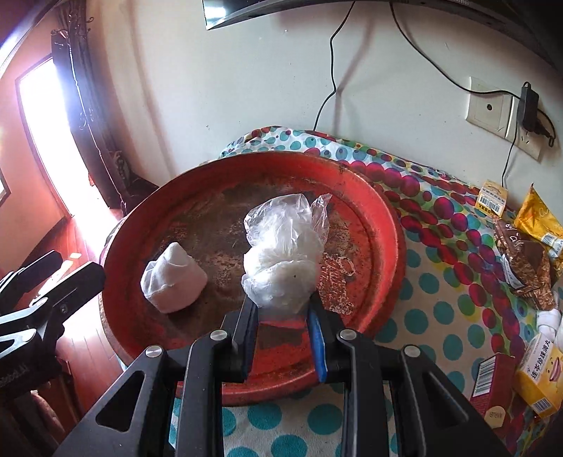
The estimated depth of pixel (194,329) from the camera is 0.167 meters.
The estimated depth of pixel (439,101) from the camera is 0.237 meters.
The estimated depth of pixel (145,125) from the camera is 0.987 meters.
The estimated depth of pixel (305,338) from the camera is 0.155 meters.
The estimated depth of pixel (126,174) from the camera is 1.758 meters.
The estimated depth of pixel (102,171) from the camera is 1.417 meters.
